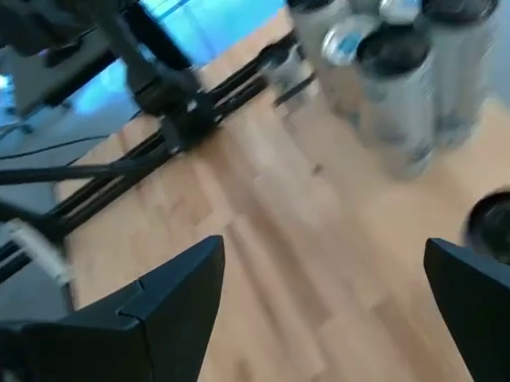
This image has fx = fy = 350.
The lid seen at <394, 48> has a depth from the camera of 24.8 centimeters.
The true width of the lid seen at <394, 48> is 5.1 centimeters.
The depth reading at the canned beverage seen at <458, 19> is 23.8 centimeters.
